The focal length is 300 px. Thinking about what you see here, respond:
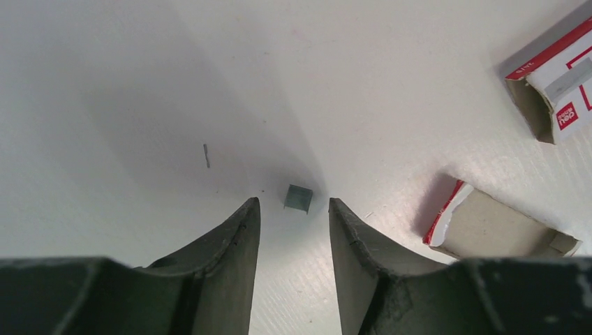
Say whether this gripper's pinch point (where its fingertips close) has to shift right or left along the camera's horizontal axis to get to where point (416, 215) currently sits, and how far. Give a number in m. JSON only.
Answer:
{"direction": "right", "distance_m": 0.066}

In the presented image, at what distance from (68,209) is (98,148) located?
0.038 meters

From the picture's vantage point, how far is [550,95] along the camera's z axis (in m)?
0.137

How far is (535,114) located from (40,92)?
24.8cm

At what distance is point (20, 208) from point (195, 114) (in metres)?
0.107

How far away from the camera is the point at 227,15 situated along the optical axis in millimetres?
142

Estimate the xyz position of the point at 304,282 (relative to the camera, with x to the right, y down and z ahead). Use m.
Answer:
(0.003, 0.063, 0.168)

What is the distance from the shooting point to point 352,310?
8.4cm

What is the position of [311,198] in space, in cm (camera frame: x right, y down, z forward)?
(0.7, 1.5, 15.9)

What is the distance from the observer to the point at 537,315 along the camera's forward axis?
30mm

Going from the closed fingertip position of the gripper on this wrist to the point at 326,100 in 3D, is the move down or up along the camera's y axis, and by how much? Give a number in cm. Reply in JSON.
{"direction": "up", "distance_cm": 5.2}

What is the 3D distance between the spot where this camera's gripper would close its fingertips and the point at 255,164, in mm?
29

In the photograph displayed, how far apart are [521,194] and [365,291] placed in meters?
0.142

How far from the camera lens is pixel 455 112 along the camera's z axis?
0.152 m

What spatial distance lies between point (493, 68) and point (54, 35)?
0.706 ft

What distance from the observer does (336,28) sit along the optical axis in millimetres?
144

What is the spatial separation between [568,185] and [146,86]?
22.6cm

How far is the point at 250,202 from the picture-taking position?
13.6 cm

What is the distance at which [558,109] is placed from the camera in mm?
139

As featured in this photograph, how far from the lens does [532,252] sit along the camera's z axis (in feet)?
0.542

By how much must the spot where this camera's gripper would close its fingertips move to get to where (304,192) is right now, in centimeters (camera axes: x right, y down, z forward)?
(0.5, -0.5, 0.9)

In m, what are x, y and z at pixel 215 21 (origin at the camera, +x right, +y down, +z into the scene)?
(-0.040, -0.071, 0.143)
